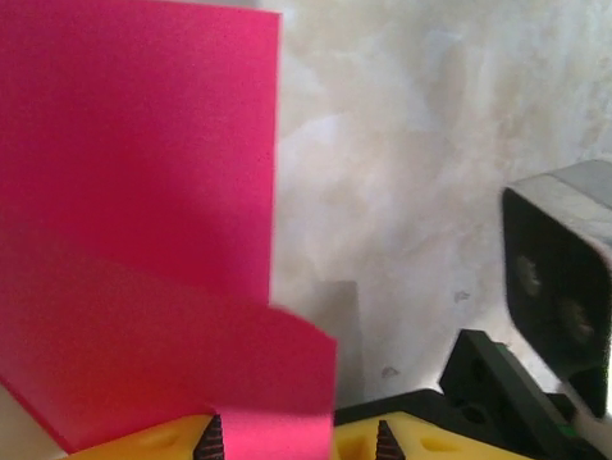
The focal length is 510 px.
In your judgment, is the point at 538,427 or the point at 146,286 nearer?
the point at 146,286

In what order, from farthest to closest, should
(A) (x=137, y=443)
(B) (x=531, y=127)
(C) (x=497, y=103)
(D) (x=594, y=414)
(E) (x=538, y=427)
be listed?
(B) (x=531, y=127), (C) (x=497, y=103), (E) (x=538, y=427), (D) (x=594, y=414), (A) (x=137, y=443)

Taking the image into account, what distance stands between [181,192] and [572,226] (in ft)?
0.23

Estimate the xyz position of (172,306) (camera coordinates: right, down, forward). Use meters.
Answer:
(-0.023, 0.013, 0.086)

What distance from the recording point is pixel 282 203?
0.380ft

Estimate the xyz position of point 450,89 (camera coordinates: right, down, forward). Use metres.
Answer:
(0.045, -0.044, 0.160)

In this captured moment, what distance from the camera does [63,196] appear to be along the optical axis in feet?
0.24

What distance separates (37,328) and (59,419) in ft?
0.06

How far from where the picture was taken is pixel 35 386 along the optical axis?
3.10 inches

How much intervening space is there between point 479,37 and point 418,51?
37mm

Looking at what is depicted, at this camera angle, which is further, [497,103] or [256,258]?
[497,103]

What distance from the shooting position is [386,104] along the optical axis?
13.7cm

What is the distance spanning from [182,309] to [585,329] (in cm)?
7.4

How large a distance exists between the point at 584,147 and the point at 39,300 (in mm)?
300

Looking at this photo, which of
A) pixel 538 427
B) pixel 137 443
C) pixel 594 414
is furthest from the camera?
pixel 538 427

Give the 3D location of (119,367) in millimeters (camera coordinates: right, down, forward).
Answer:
(-32, 23, 84)

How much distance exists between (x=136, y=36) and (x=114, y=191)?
23 mm

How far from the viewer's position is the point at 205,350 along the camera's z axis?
0.301ft

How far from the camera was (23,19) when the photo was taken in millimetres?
66

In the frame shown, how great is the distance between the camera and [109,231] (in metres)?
0.08

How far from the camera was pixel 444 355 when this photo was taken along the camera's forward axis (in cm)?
21.4

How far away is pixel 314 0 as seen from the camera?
10.8cm

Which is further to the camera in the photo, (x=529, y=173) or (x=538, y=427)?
(x=529, y=173)
